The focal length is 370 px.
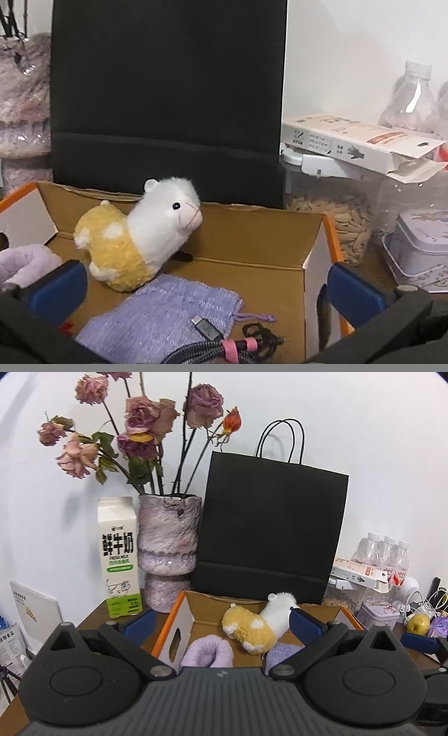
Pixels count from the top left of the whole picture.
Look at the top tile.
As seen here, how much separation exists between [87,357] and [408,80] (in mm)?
431

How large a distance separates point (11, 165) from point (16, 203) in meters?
0.089

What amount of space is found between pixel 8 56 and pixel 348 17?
1.305 ft

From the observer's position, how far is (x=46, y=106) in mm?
397

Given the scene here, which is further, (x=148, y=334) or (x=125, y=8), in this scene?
(x=125, y=8)

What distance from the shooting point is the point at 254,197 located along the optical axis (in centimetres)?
36.5

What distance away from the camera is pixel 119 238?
0.313 m

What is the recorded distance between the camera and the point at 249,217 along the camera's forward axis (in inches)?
14.46

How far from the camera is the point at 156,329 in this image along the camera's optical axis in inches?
10.65

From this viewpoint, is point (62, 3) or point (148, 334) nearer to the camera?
point (148, 334)

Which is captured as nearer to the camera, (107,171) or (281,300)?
(281,300)

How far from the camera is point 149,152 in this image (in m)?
0.373

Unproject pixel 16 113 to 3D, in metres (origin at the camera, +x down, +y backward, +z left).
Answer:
(-0.079, -0.377, 0.240)

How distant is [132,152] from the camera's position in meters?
0.377

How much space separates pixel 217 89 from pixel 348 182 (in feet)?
0.517

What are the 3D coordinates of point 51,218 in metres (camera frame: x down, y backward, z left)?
(0.045, -0.409, 0.205)

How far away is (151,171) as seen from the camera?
38.0 centimetres
